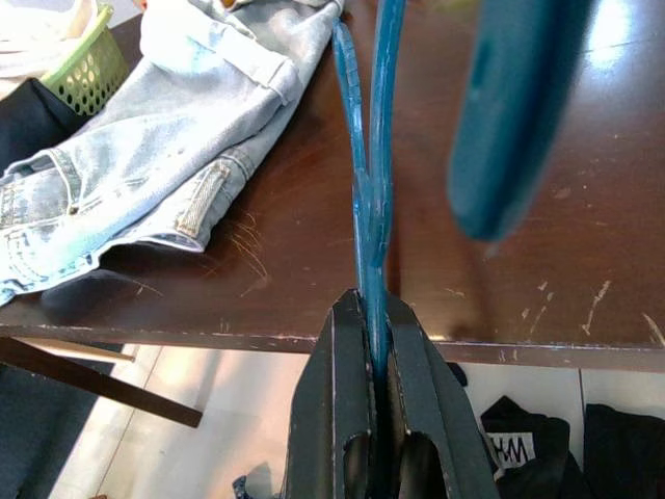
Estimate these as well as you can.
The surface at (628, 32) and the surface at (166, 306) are 30 cm apart.
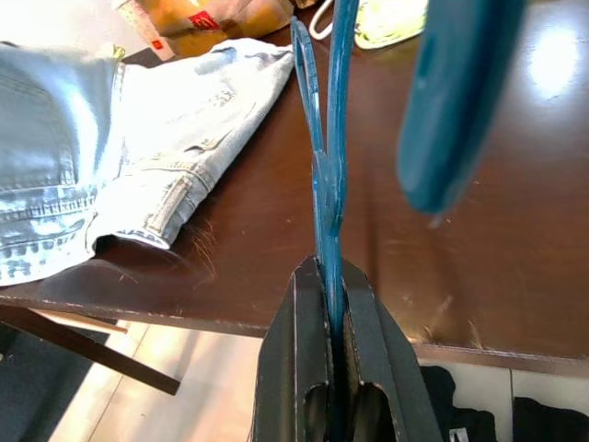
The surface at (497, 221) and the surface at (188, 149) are 26 cm apart.
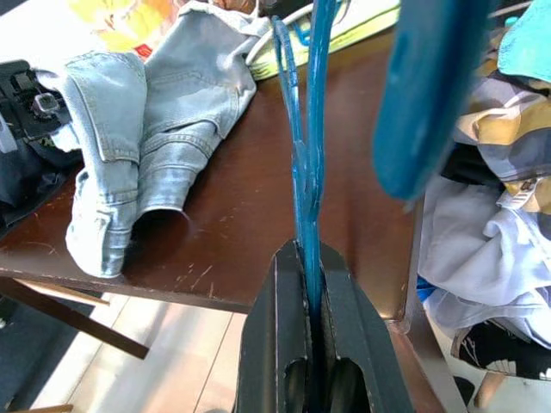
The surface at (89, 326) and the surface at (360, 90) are 111 cm apart.
